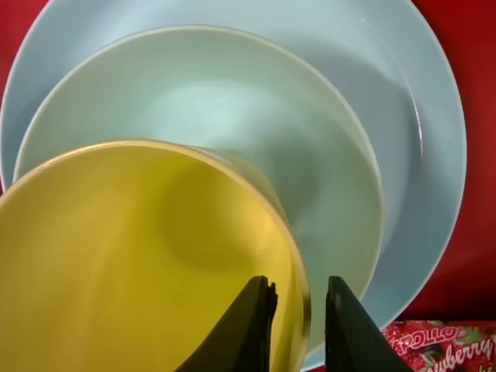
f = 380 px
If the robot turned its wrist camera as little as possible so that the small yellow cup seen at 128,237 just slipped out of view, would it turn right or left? right
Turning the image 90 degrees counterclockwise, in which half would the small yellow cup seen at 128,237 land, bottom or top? bottom
